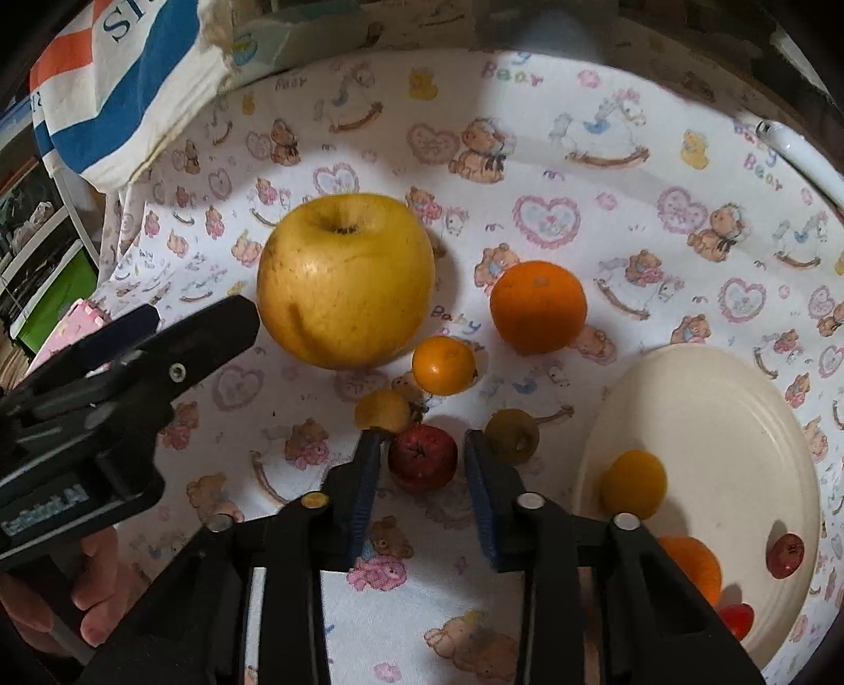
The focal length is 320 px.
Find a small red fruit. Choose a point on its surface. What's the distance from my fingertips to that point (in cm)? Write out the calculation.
Where the fingertips would meet: at (425, 444), depth ≈ 12.9 cm
Small red fruit: at (422, 457), depth ≈ 11.7 cm
Ahead = object depth − fingertip depth = 11.7 − 12.9 = -1.2 cm
Right of the fingertips ≈ -0.1 cm
Down from the fingertips ≈ 0.2 cm
Distance = √(ahead² + right² + down²) = √((-1.2)² + (-0.1)² + 0.2²) = 1.2 cm
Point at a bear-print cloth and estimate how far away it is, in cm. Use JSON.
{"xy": [581, 158], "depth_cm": 11.9}
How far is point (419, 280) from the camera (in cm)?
13.7
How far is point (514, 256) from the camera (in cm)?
17.8
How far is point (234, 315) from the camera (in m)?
0.089
